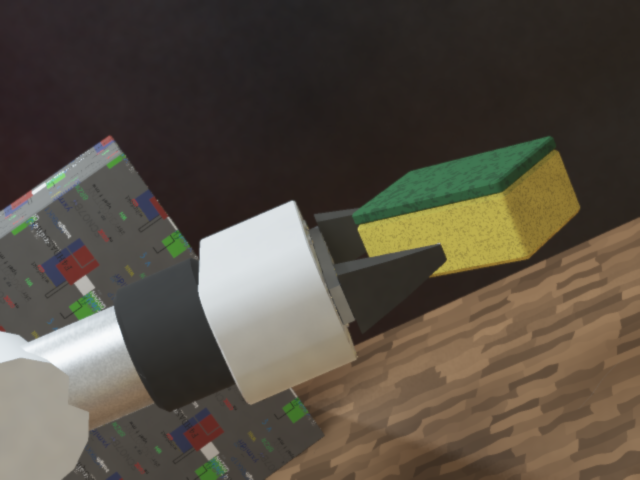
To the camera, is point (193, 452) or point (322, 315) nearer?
point (322, 315)

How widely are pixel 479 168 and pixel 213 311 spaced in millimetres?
145

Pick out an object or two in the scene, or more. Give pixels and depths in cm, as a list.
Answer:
- sponge [474,207]: 64.2 cm

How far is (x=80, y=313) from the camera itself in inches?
31.55

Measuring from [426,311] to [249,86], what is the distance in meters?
0.236

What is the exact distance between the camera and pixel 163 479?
83.7 cm

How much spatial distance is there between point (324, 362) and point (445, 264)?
0.083 m

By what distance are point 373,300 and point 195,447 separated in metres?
0.259

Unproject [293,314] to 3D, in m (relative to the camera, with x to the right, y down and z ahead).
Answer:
(-0.011, 0.032, 0.612)

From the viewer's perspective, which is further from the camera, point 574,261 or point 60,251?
point 574,261

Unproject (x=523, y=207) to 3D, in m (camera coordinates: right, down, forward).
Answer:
(0.090, -0.014, 0.640)

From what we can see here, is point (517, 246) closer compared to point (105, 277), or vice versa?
point (517, 246)

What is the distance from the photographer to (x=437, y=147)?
3.634ft

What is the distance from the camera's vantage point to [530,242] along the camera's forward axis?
0.640m

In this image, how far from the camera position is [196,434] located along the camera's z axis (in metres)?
0.836

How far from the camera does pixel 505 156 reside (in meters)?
0.668

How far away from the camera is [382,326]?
119.2cm

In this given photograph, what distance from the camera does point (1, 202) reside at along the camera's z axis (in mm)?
1189
